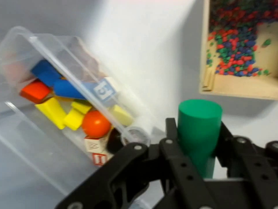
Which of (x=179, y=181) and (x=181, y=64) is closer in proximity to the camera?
(x=179, y=181)

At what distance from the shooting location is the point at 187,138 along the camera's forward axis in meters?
0.14

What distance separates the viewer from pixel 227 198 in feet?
0.27

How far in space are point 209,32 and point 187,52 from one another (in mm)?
45

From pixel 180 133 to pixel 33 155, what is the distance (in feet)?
1.11

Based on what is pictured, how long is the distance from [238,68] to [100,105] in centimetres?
19.9

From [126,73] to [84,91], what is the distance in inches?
4.67

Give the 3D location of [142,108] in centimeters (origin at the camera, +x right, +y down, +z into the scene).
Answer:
(0.8, 0.7, 39.2)

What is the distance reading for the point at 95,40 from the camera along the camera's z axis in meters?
0.36

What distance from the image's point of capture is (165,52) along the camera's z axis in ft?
1.06

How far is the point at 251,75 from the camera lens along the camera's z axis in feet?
0.95

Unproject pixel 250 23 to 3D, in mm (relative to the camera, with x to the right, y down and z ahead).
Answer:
(140, -102, 259)

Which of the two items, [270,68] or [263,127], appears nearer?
[270,68]

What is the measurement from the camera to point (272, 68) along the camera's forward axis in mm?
277

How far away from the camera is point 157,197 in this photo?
0.53 meters

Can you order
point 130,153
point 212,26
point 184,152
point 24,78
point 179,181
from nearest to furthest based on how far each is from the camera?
point 179,181, point 130,153, point 184,152, point 212,26, point 24,78

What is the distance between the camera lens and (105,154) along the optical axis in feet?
1.34
